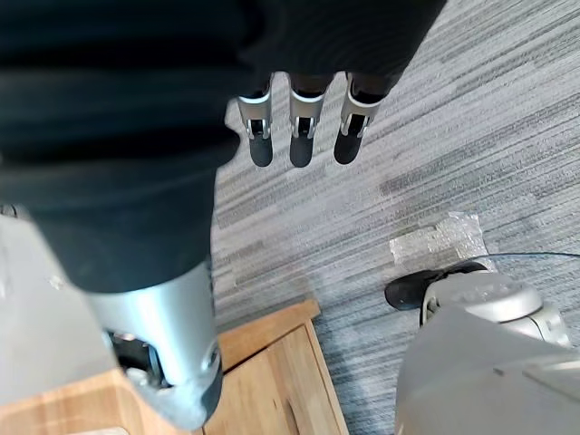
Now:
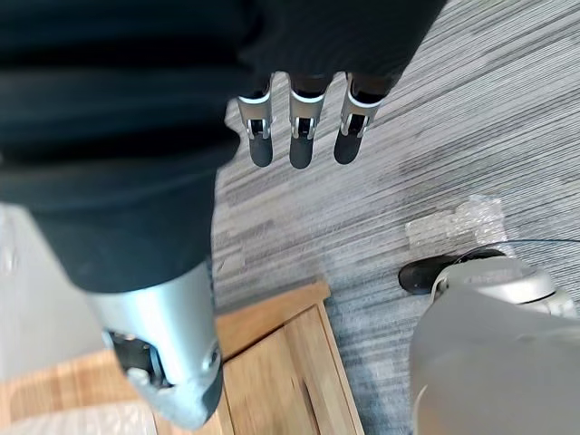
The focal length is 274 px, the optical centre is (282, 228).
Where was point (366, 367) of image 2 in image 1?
[357, 384]
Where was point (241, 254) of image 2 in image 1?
[232, 274]
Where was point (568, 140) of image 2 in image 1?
[539, 157]
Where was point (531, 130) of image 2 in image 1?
[503, 148]
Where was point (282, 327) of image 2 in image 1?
[266, 348]
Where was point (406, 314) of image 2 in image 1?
[394, 330]
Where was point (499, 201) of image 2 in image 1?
[477, 217]
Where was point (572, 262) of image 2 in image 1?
[552, 274]
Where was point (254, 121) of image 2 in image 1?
on the gripper
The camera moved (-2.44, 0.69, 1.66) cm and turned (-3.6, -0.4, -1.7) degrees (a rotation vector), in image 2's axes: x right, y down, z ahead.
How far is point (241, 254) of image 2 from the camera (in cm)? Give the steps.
Same point in image 1: (232, 274)
Lens distortion: small
Without the rotation = (232, 274) rotated by (3.6, 0.4, 1.7) degrees = (233, 255)
Shift in x = 233 − 241 = -8 px, too small to triangulate
Estimated depth ≈ 75.3 cm
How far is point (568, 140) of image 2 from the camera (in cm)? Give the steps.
Same point in image 1: (539, 157)
Lens distortion: too large to triangulate
Estimated depth ≈ 49.2 cm
